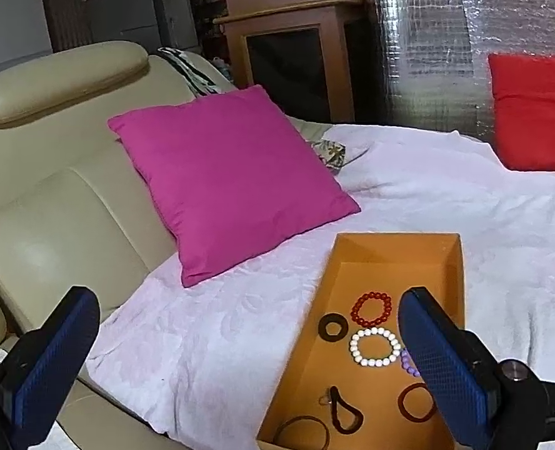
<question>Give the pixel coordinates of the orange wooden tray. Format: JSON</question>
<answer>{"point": [303, 380]}</answer>
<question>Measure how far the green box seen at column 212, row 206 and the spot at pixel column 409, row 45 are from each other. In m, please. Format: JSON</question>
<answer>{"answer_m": null}</answer>
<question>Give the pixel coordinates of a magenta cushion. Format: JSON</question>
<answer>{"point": [231, 180]}</answer>
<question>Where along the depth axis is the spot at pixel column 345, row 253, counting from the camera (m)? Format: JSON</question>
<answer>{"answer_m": 0.623}</answer>
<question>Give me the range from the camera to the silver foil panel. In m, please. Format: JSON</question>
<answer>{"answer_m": 0.930}</answer>
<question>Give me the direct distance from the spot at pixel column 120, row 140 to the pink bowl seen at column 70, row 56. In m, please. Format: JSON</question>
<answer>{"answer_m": null}</answer>
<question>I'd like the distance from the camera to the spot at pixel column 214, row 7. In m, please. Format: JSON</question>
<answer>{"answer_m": 4.488}</answer>
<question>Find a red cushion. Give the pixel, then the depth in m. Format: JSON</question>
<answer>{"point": [549, 112], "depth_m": 0.876}</answer>
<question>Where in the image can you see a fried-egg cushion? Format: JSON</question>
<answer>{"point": null}</answer>
